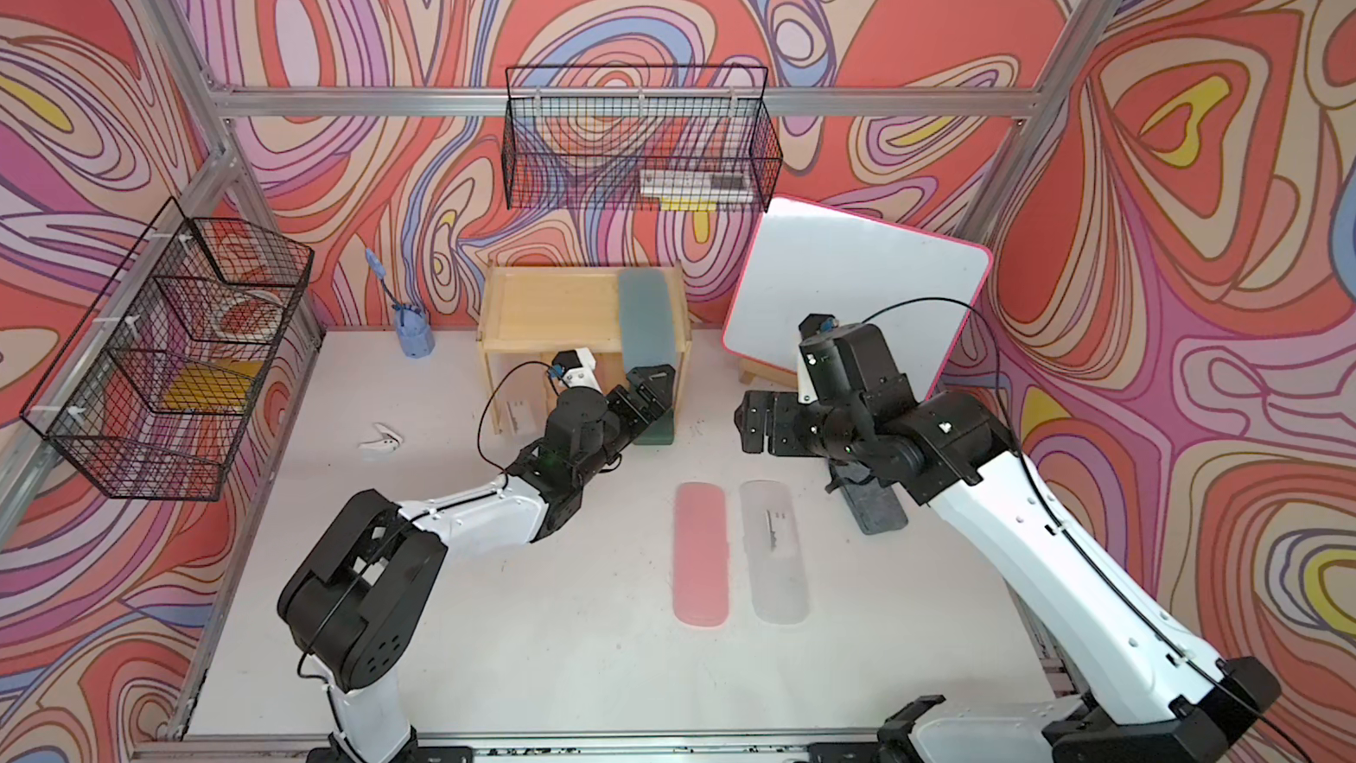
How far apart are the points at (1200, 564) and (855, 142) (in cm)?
69.9
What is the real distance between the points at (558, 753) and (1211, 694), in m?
0.634
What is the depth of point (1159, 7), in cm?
74.5
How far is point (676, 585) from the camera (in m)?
0.905
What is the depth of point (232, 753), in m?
0.776
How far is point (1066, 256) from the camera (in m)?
0.880
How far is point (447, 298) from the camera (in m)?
1.216
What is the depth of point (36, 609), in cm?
64.4
